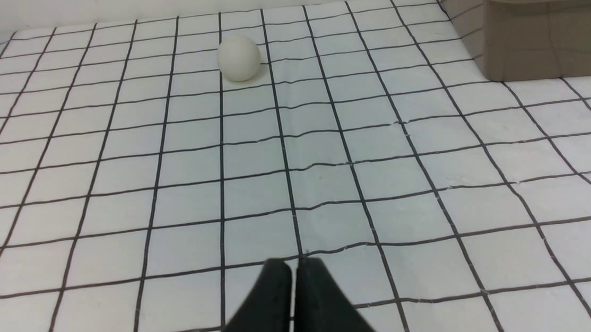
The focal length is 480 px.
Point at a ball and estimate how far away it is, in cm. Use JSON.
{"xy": [239, 58], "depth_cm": 42.3}
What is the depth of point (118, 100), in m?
0.427
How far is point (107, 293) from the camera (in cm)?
27.8
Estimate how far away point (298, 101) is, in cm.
40.7
